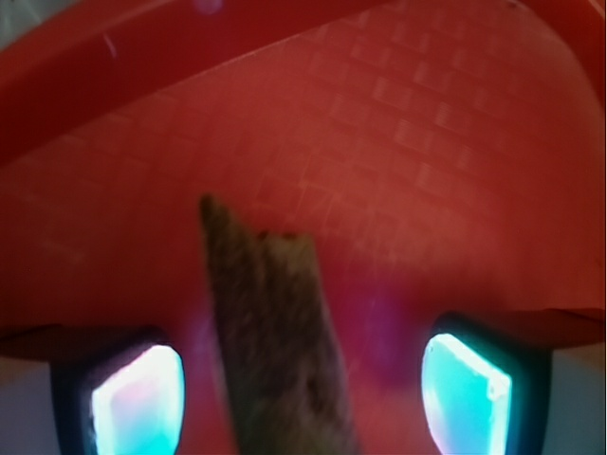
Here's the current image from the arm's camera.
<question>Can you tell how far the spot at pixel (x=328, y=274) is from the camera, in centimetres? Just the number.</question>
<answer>8.7</answer>
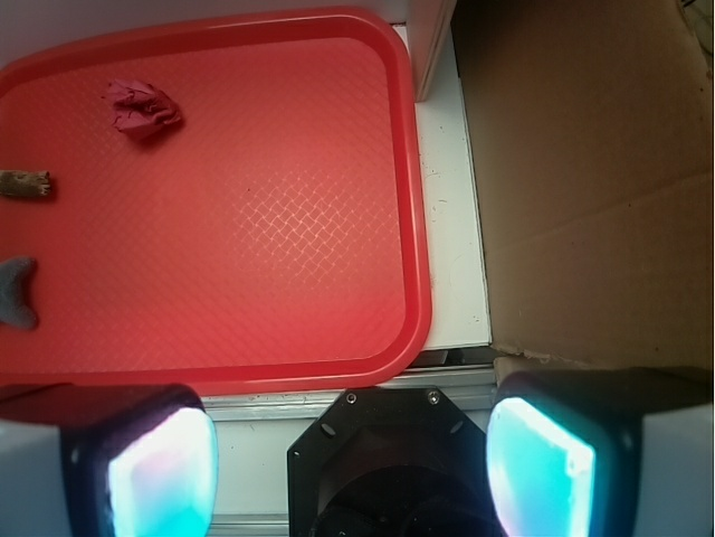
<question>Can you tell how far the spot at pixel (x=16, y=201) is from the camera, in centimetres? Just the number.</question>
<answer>29.4</answer>
